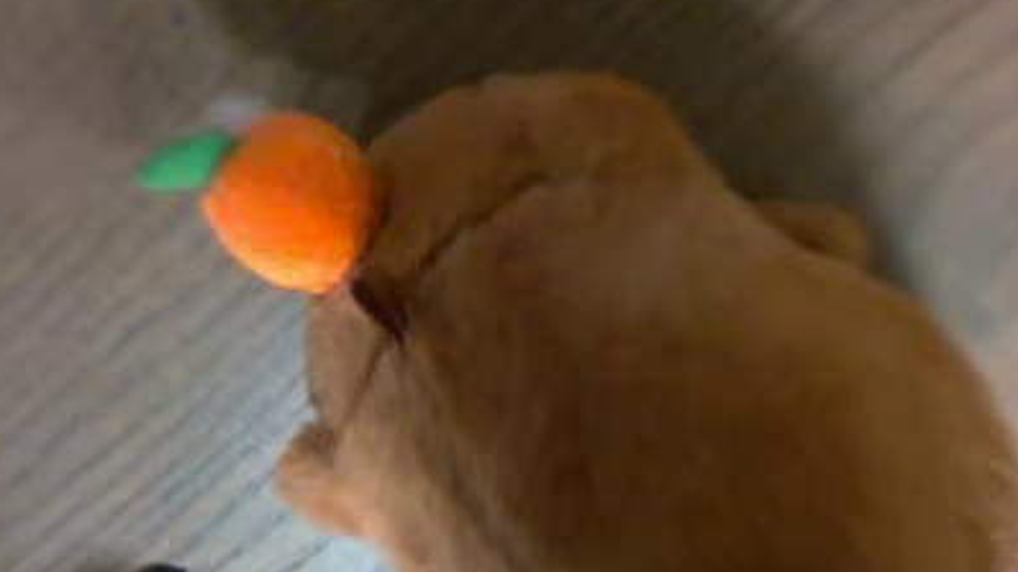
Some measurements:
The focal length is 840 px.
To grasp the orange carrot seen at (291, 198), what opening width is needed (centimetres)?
2.1 centimetres

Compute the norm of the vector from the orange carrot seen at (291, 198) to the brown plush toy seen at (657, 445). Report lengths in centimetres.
4.8 centimetres

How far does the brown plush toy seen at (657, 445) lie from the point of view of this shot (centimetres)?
8.6 centimetres

